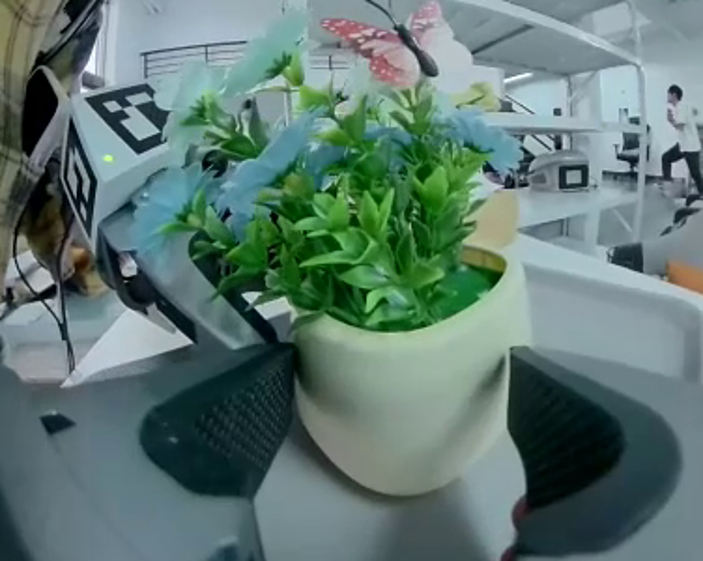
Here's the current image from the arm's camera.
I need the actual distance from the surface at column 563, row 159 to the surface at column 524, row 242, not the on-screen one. approx 1371 mm
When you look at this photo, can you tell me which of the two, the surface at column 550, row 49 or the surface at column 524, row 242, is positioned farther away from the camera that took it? The surface at column 550, row 49 is deeper.
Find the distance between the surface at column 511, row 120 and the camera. That's 779 mm.
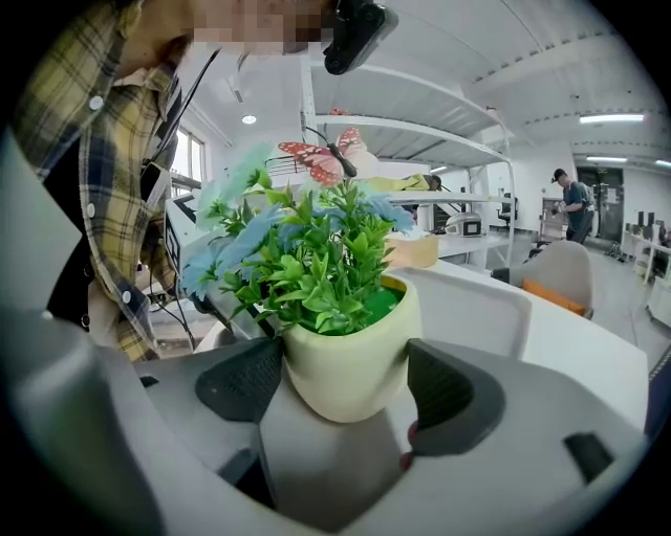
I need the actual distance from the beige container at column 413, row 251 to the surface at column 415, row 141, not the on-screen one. approx 1073 mm
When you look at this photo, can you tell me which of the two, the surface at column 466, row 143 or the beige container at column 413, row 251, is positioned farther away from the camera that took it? The surface at column 466, row 143 is deeper.
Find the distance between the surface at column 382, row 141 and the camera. That's 933 mm.
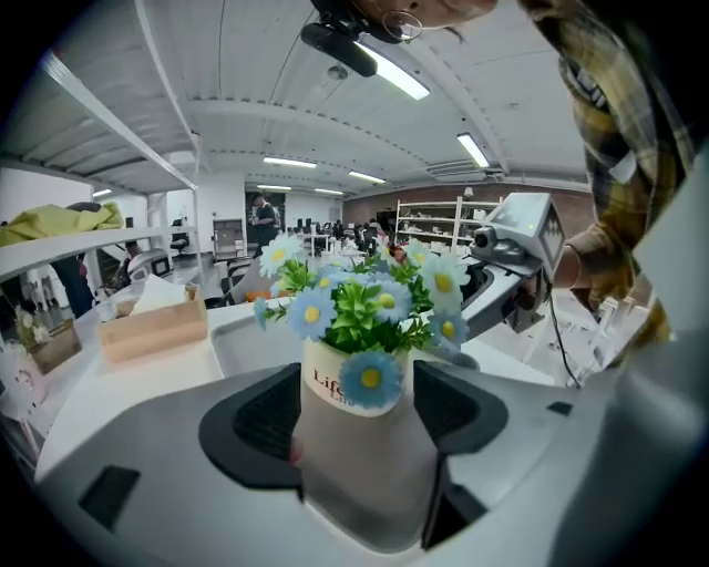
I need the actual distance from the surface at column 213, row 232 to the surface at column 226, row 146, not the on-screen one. approx 2350 mm
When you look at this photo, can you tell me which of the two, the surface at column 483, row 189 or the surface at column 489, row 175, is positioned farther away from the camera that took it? The surface at column 483, row 189 is deeper.
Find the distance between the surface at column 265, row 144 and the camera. That's 2719 mm.
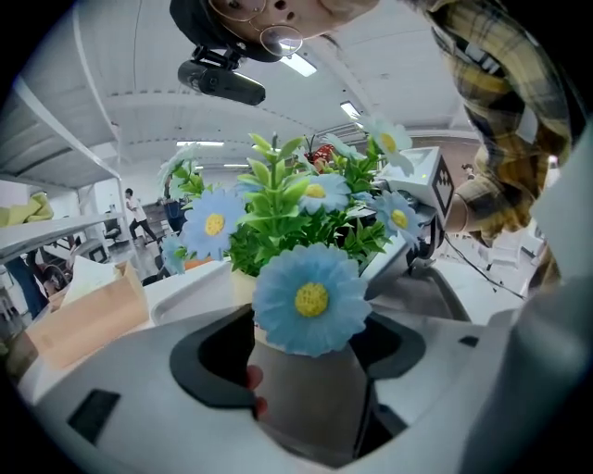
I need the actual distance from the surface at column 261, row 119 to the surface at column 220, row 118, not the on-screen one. approx 961 mm
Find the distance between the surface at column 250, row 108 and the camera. That's 2243 mm.
